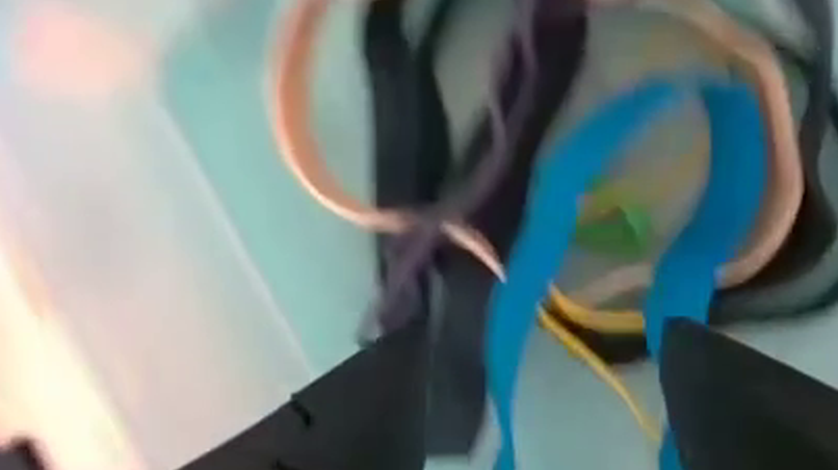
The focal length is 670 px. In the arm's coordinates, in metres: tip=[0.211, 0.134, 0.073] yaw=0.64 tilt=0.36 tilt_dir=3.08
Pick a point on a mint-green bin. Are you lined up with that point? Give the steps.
Mint-green bin: pixel (192, 254)
Where the gripper would land: (598, 260)
Error right in the image: about -0.132 m
Error up in the image: about -0.004 m
Image right, in the arm's axes = (cos(yaw), sin(yaw)) = (cos(0.64), sin(0.64)) = (0.802, 0.597)
Image up, in the arm's axes = (-sin(yaw), cos(yaw)) = (-0.597, 0.802)
Move = error right * image right + error up * image up = -0.132 * (0.802, 0.597) + (-0.004) * (-0.597, 0.802) = (-0.103, -0.082) m
Target = tip + move = (0.211, 0.134) + (-0.103, -0.082) = (0.108, 0.052) m
Distance to move = sqrt((-0.103)^2 + (-0.082)^2) = 0.132 m
Lined up (within 0.02 m)? 0.132 >= 0.02, so no
